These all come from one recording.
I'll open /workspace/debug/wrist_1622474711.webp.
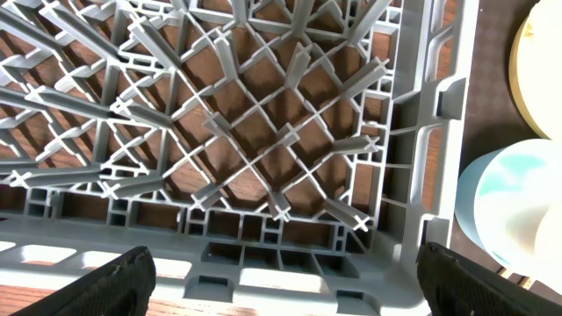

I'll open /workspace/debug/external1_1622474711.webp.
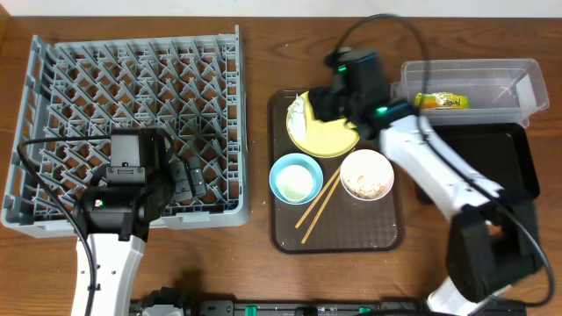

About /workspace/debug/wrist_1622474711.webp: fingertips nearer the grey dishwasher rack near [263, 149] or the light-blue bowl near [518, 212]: grey dishwasher rack
